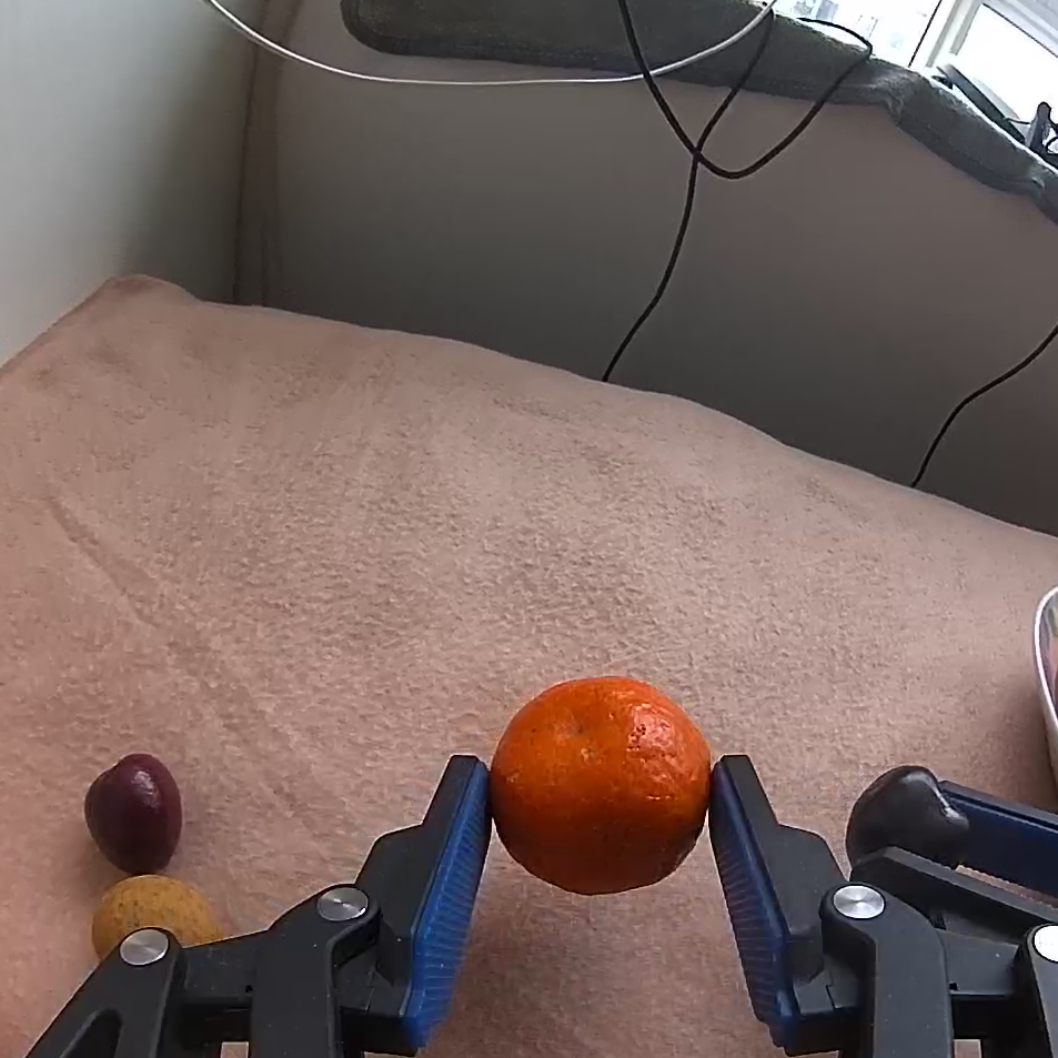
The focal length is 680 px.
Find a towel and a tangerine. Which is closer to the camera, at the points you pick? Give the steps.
Towel: at (502, 527), depth ≈ 20.5 cm
Tangerine: at (600, 785), depth ≈ 10.6 cm
Depths: 10.6 < 20.5
Closer: tangerine
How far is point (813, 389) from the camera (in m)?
0.415
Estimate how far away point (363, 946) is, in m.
0.073
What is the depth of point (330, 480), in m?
0.197
